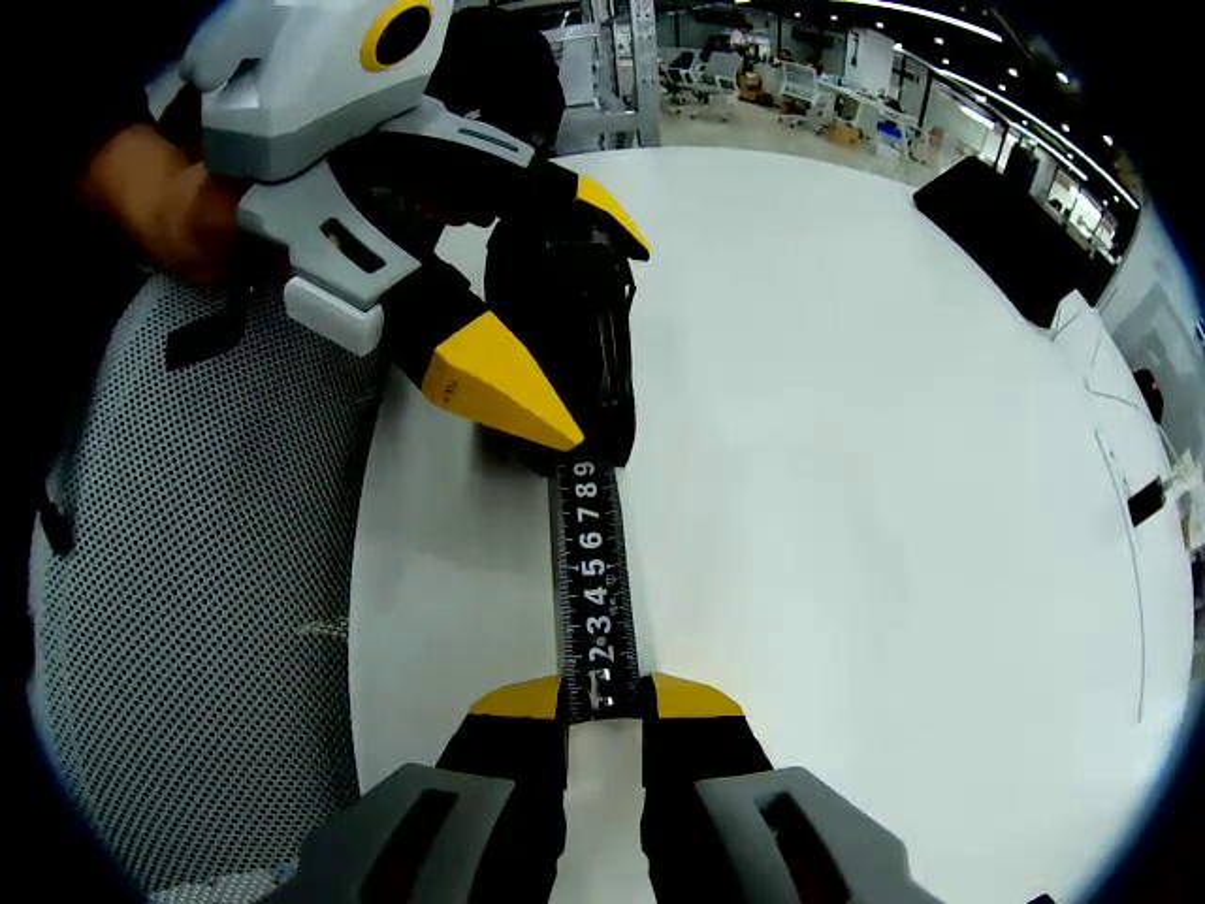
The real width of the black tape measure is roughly 2.3 cm.
